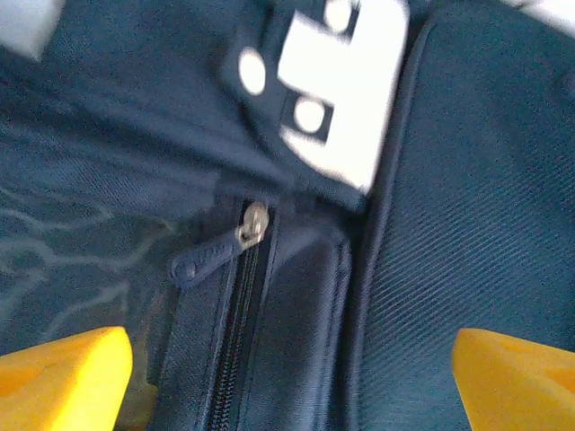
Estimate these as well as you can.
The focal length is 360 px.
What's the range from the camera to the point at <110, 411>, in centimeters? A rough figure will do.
Maybe 8 cm.
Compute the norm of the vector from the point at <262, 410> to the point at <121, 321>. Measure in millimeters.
roughly 65 mm
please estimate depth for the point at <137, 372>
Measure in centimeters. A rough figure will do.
Somewhere near 13 cm.
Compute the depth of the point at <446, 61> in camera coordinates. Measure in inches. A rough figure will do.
Roughly 7 in from the viewpoint.
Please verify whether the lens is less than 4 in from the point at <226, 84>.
no
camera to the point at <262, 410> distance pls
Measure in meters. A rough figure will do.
That's 0.13 m.
